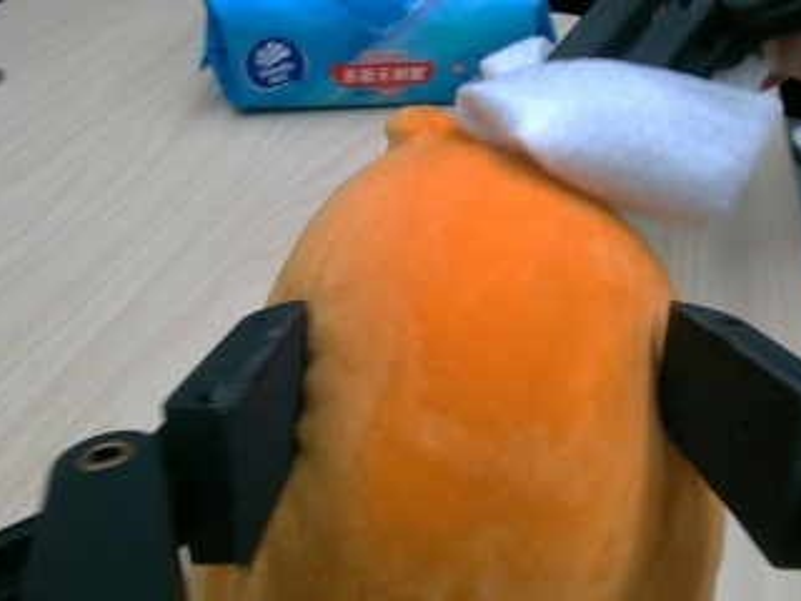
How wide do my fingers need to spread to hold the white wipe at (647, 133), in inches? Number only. 1
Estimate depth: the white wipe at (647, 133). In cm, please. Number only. 11
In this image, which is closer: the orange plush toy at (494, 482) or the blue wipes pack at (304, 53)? orange plush toy
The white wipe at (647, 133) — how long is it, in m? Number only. 0.06
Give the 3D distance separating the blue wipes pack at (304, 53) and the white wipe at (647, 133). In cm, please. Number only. 25
